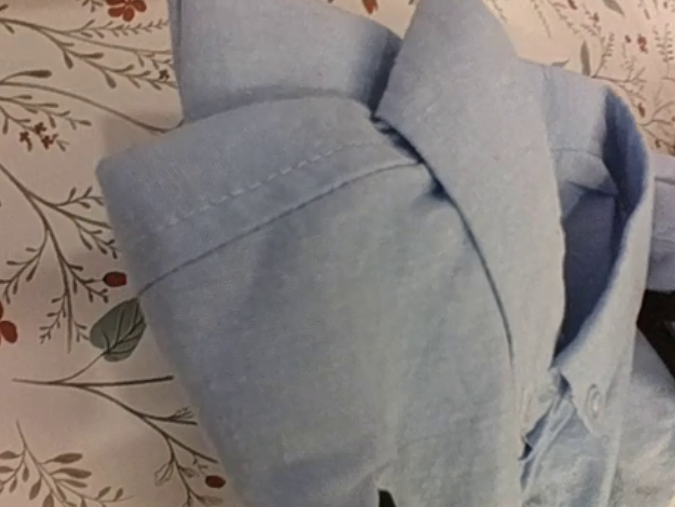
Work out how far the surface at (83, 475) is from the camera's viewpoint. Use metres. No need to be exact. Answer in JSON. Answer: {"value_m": 0.16}
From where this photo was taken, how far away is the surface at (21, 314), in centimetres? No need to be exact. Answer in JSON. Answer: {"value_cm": 15}
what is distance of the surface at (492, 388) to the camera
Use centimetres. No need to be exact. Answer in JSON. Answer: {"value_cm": 9}
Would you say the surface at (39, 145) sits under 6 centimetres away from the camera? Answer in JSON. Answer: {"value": false}
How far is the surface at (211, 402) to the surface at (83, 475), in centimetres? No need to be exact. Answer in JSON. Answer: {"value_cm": 13}
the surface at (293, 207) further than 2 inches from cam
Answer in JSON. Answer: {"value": true}
